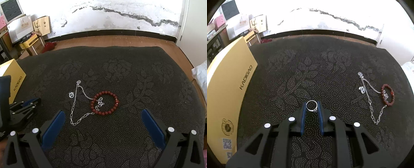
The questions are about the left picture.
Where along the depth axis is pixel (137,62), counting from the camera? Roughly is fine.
30cm.
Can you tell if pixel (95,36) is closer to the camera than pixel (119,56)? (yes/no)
No.
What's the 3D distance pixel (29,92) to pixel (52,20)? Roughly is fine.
156cm.
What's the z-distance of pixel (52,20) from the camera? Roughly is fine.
116cm.
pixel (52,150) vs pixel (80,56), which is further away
Pixel (80,56).
